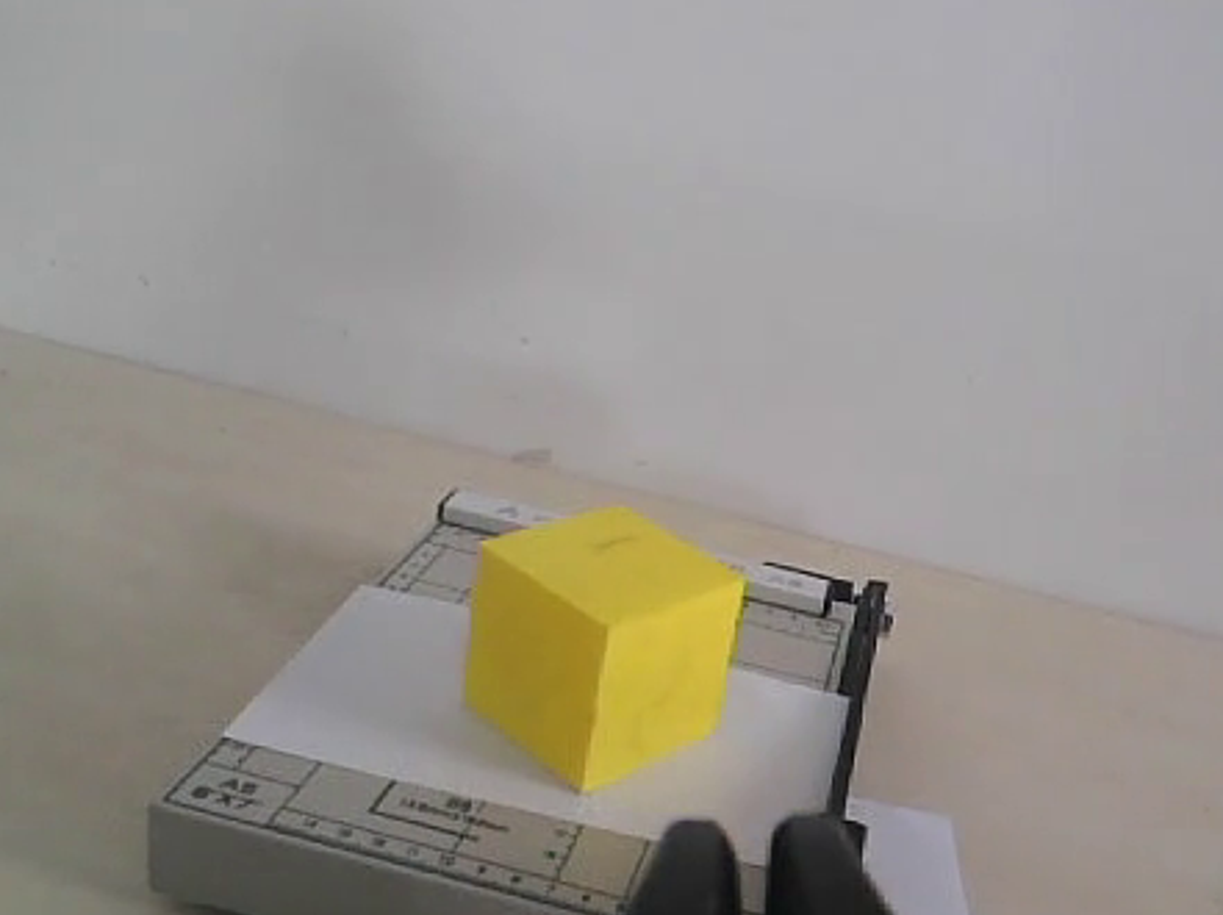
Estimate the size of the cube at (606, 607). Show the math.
Physical span ~ 9.1 cm
Edges: (568, 783), (628, 512)
Span in pixels = sqrt((628 - 568)**2 + (783 - 512)**2) = 278 px
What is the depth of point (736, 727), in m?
0.466
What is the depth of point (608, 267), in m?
0.668
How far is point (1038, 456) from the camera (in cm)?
65.6
